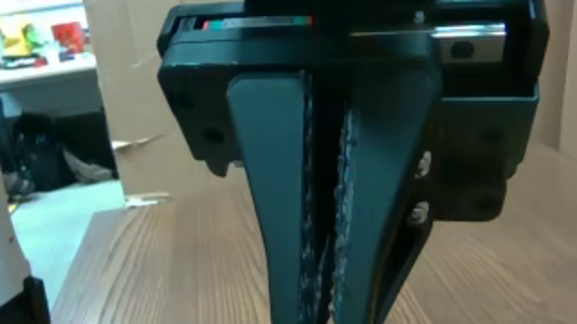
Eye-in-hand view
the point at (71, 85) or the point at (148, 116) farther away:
point at (71, 85)
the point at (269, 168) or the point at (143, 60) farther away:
point at (143, 60)
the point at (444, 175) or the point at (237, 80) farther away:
point at (444, 175)
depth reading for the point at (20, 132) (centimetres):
358.5
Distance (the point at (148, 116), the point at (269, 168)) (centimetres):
86.8
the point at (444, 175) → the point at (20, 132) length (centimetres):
381.7
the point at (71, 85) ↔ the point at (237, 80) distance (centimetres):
371.4
